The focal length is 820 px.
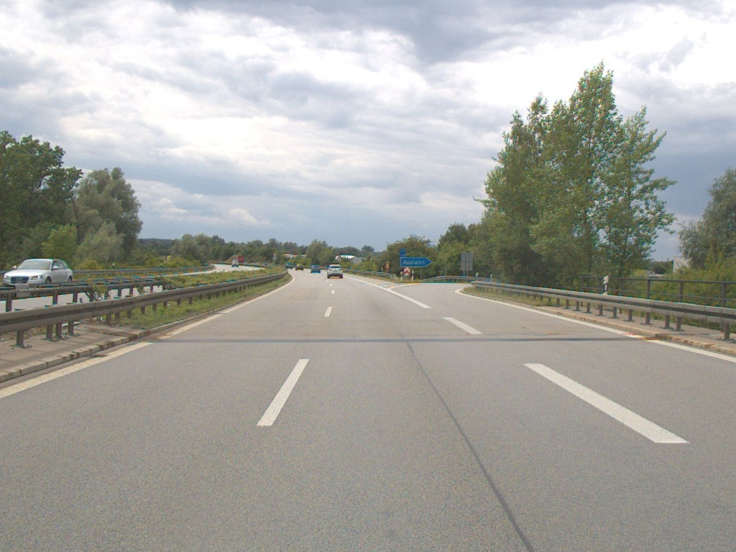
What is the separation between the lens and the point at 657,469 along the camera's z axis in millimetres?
6290

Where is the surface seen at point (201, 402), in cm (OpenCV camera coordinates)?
(-195, 142, 969)

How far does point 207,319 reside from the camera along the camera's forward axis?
25509mm

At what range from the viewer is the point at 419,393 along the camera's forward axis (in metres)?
10.3

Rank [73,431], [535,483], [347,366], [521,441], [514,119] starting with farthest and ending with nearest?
[514,119], [347,366], [73,431], [521,441], [535,483]

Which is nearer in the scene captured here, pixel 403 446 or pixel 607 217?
pixel 403 446

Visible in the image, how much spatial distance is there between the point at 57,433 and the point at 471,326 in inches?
594

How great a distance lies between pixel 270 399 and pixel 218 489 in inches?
157

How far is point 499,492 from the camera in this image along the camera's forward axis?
566 cm

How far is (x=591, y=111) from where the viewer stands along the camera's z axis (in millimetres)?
38148

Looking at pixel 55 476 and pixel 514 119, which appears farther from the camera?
pixel 514 119

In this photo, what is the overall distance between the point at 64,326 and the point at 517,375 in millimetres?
8711

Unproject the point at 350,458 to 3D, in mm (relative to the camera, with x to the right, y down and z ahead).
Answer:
(-142, 1439, 6789)

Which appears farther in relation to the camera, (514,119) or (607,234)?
(514,119)

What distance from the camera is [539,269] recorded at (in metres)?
48.5

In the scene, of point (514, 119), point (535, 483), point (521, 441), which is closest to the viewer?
point (535, 483)

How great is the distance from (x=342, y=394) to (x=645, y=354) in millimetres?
6894

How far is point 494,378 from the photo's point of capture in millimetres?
11676

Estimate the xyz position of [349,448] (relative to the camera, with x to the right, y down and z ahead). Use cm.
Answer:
(-16, 144, 718)

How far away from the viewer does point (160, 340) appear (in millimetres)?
18221

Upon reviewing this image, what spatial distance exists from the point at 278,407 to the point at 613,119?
31909 millimetres

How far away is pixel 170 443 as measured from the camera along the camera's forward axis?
7434 millimetres

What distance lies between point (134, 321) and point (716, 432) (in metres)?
15.4
